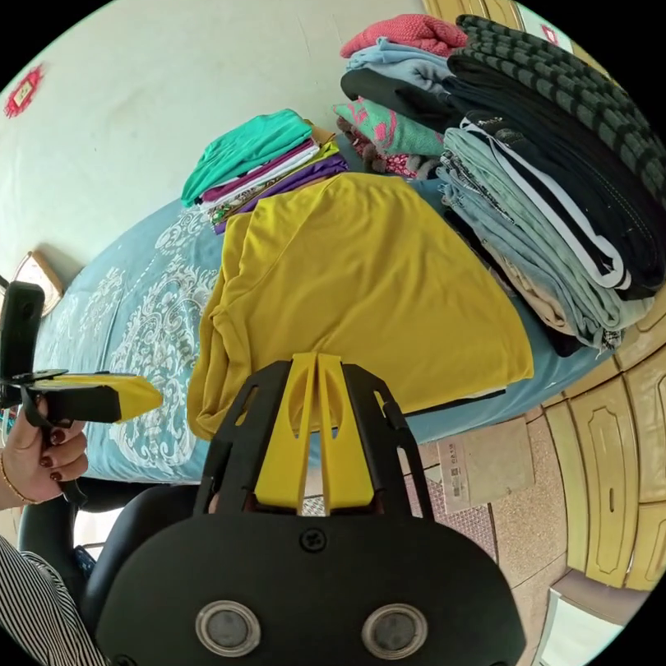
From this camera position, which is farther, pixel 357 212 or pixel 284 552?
pixel 357 212

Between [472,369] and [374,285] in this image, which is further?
[374,285]

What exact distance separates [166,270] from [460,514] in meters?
1.367

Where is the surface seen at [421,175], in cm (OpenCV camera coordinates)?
(26.3, -46.5, 57.0)

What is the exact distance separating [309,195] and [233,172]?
25.4 centimetres

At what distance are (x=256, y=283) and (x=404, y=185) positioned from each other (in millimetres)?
363

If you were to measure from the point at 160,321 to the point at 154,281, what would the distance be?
206 millimetres

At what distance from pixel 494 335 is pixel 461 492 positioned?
0.823 m

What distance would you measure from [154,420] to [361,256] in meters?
0.470

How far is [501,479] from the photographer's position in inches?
26.49

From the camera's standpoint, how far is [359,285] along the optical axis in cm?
30.2

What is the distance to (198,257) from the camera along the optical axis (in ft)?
1.869

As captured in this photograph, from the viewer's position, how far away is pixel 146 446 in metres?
0.311

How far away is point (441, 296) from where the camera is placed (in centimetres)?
28.3

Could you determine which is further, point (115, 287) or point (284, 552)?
point (115, 287)

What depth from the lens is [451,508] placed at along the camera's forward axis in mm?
669

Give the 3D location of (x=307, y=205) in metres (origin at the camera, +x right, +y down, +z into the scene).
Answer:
(-0.043, -0.232, 0.387)

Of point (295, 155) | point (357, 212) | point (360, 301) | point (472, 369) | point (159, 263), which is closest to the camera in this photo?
point (472, 369)

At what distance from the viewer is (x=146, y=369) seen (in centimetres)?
40.6

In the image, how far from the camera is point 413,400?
0.237 metres

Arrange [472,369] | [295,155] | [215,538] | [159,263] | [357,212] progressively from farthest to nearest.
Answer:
[159,263], [295,155], [357,212], [472,369], [215,538]

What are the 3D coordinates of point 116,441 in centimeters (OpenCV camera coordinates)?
(-47.0, 22.2, 31.9)

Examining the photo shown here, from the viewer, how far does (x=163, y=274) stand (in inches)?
22.73
